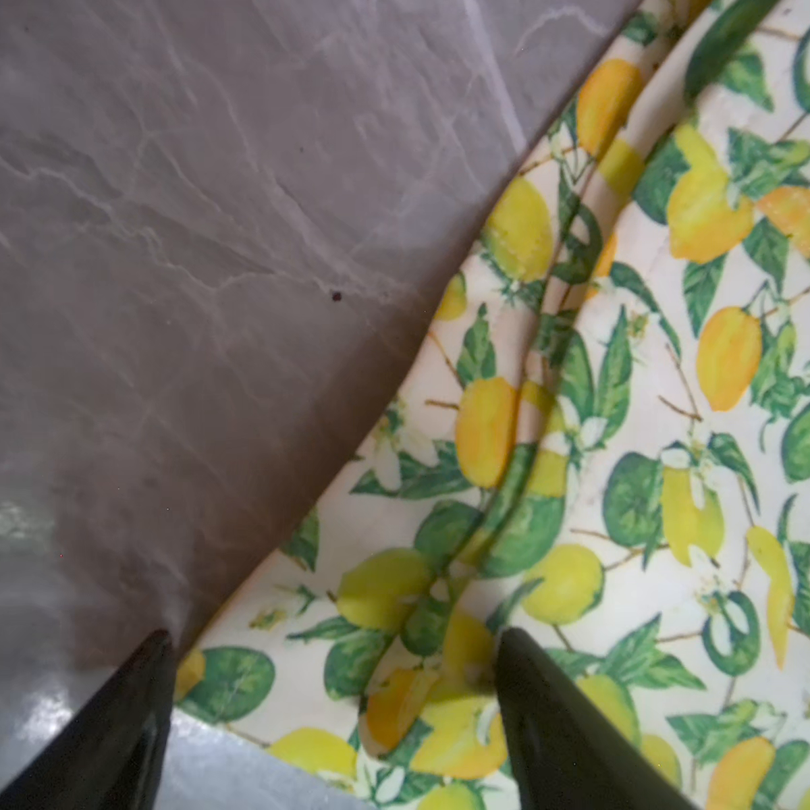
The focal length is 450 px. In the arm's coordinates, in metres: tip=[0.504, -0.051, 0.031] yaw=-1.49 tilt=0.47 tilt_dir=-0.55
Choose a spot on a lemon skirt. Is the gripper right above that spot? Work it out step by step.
Lemon skirt: at (677, 462)
Where the gripper would land: (330, 647)
Error right in the picture ~ 0.081 m
Error up in the picture ~ 0.035 m
Picture right, in the arm's axes = (cos(yaw), sin(yaw)) = (cos(-1.49), sin(-1.49)) = (0.081, -0.997)
Picture up, in the arm's axes = (-sin(yaw), cos(yaw)) = (0.997, 0.081)
Move = error right * picture right + error up * picture up = 0.081 * (0.081, -0.997) + 0.035 * (0.997, 0.081) = (0.041, -0.078) m
Target = tip + move = (0.504, -0.051) + (0.041, -0.078) = (0.545, -0.129) m
Distance to move = sqrt(0.041**2 + (-0.078)**2) = 0.088 m
Lined up (within 0.02 m)? 0.088 >= 0.02, so no
